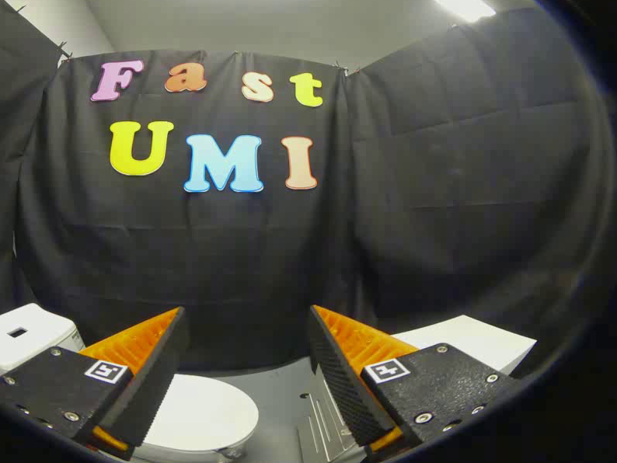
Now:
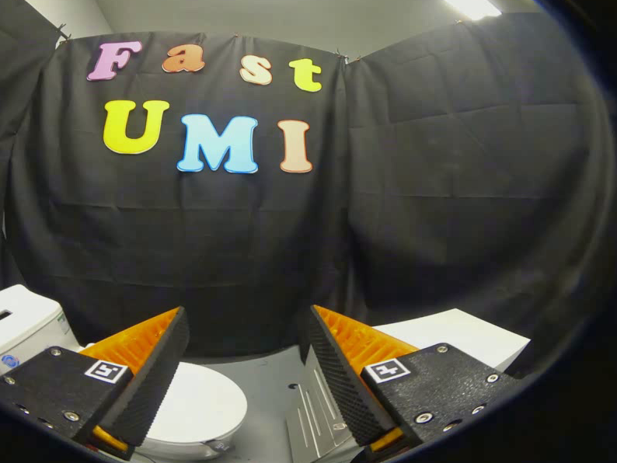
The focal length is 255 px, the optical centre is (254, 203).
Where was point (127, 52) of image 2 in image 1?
[129, 72]
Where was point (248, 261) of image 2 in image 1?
[257, 277]
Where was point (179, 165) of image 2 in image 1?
[186, 186]
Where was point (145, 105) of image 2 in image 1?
[150, 126]
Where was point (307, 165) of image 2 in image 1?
[312, 181]
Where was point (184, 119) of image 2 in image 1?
[189, 139]
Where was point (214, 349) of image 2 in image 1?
[225, 362]
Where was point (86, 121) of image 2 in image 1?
[92, 143]
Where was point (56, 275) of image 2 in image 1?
[67, 293]
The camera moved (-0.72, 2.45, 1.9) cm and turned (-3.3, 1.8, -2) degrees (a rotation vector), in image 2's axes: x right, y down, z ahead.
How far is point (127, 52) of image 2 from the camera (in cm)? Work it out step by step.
Same point in image 1: (129, 72)
Lens distortion: too large to triangulate
Estimated depth ≈ 111.8 cm
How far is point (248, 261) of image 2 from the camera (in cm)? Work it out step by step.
Same point in image 1: (257, 277)
Lens distortion: too large to triangulate
Estimated depth ≈ 114.6 cm
